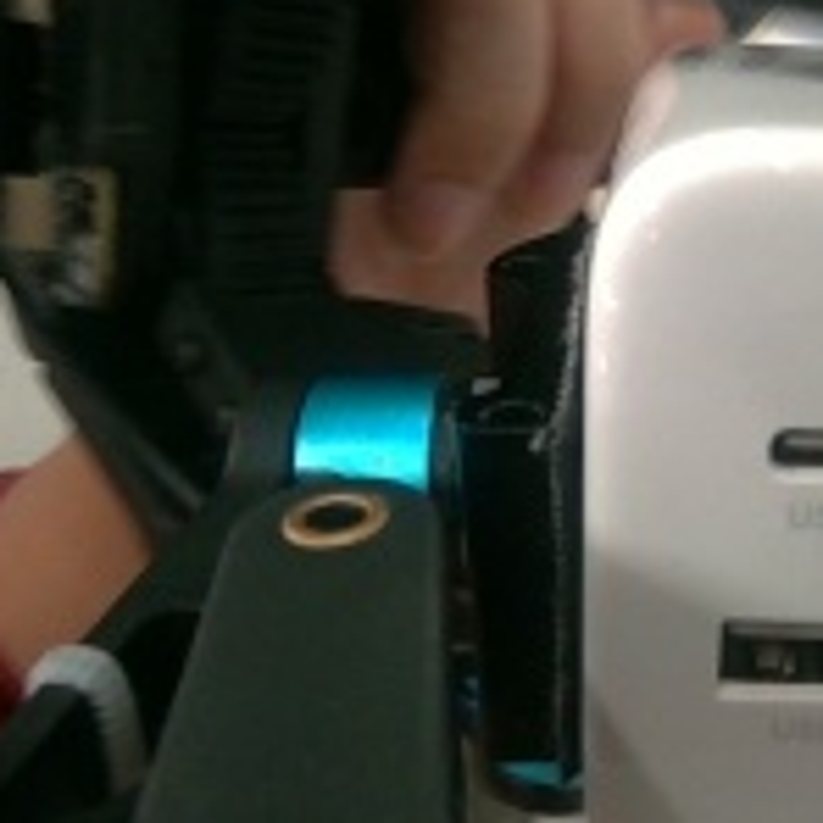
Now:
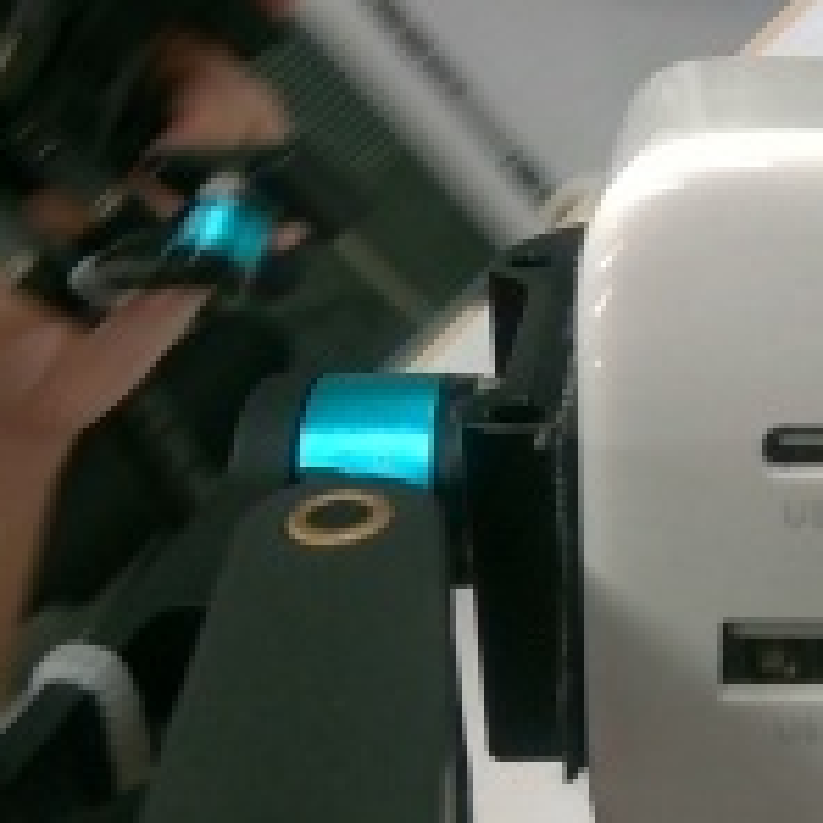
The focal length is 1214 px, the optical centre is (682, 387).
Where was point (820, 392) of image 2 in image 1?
moved
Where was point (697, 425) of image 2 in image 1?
moved
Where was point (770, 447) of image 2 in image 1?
moved
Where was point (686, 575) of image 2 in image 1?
moved
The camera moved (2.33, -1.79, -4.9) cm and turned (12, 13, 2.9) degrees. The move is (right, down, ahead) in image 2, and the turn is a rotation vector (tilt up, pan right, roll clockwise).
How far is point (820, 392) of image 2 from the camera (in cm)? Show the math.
Same point in image 1: it moved, so can't triangulate
Estimated depth ≈ 7.3 cm
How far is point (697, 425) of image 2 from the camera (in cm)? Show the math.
Same point in image 1: it moved, so can't triangulate
Estimated depth ≈ 7.3 cm
